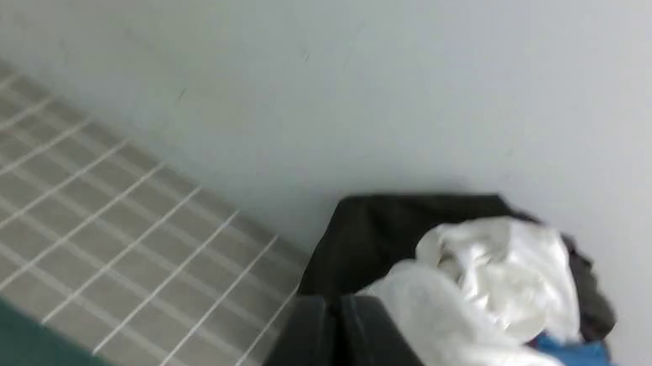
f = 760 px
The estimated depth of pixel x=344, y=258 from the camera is 63.1 centimeters.
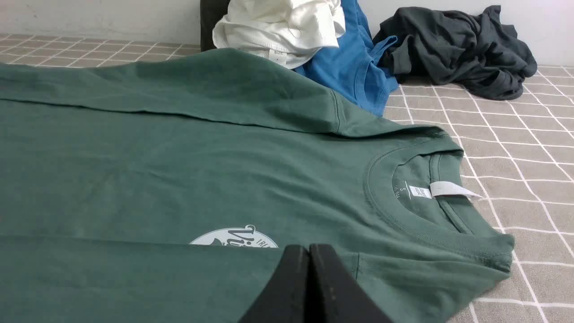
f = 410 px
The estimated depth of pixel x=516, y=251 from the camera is 32.0 centimeters.
